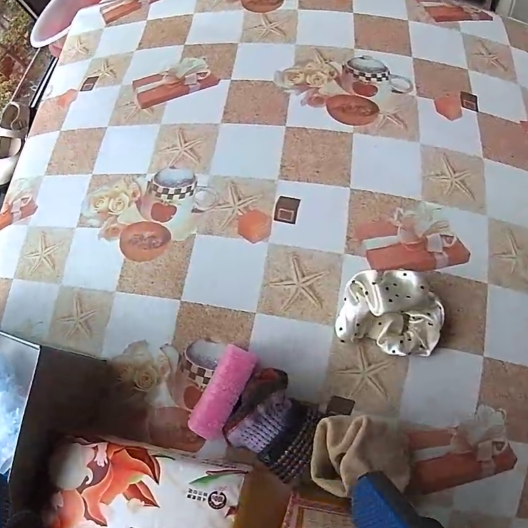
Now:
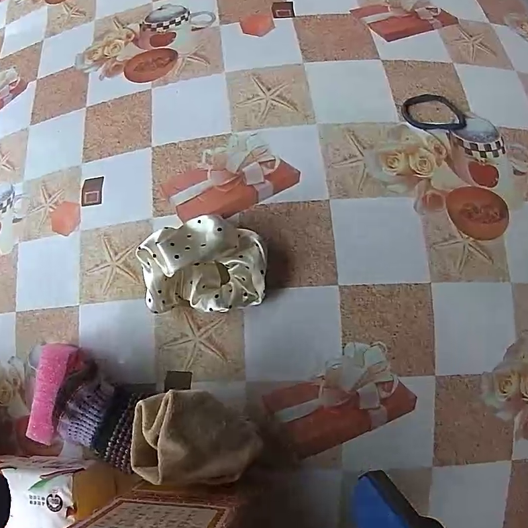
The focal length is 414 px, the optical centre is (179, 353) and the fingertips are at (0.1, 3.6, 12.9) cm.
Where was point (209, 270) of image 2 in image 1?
[398, 317]
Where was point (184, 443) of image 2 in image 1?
[366, 463]
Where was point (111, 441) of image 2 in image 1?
[288, 450]
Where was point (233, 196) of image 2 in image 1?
[417, 257]
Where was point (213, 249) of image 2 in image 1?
[416, 303]
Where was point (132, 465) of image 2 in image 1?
[312, 475]
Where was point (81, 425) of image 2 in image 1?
[260, 430]
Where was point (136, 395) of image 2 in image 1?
[311, 412]
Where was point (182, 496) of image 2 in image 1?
[346, 510]
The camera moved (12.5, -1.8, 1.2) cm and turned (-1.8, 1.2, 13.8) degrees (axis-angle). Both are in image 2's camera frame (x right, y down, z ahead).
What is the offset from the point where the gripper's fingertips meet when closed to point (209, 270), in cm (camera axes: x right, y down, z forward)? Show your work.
Match in image 1: (398, 317)
Lens distortion: too large to triangulate
Depth by eye ≈ 26.7 cm
Right of the camera ≈ 2.0 cm
Down from the camera ≈ -5.5 cm
From the fingertips = (right, down, depth) - fingertips = (2.0, -5.5, 26.7) - (0.1, 3.6, 12.9) = (1.9, -9.1, 13.8) cm
Would closing now pinch that exact spot? no
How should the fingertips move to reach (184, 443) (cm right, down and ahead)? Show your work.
Match in image 1: (366, 463)
Lens distortion: too large to triangulate
Depth by eye ≈ 23.2 cm
Right of the camera = (x - centre x) * depth / focal length = (184 - 179) * 23.2 / 414 = 0.3 cm
Down from the camera = (y - centre y) * depth / focal length = (443 - 353) * 23.2 / 414 = 5.0 cm
From the fingertips = (right, down, depth) - fingertips = (0.3, 5.0, 23.2) - (0.1, 3.6, 12.9) = (0.2, 1.4, 10.3) cm
Would closing now pinch that exact spot? no
